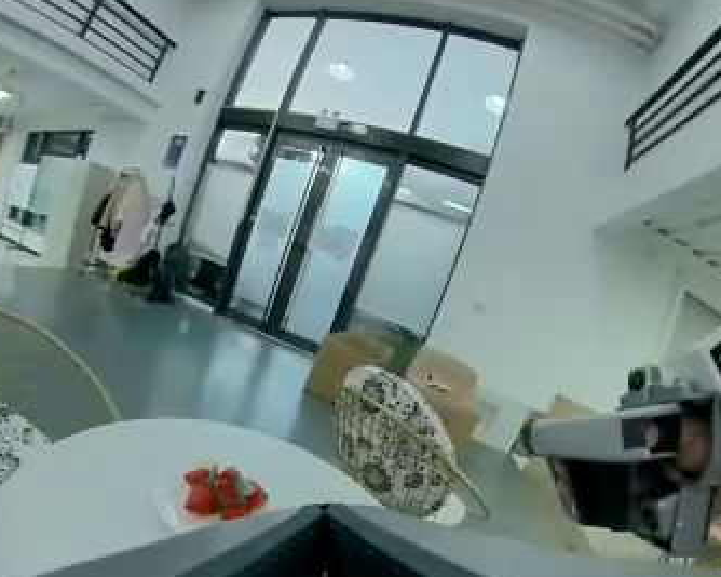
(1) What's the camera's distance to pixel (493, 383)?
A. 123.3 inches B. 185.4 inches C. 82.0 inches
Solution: A
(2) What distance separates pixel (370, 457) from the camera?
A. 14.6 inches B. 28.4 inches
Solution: B
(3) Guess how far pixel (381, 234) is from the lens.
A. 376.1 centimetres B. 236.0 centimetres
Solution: A
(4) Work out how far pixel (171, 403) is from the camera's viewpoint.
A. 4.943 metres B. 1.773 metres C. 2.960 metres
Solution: B
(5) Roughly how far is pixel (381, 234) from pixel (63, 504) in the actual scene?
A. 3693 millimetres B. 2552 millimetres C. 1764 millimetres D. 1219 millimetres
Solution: A
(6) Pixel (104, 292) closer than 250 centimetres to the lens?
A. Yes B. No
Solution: B
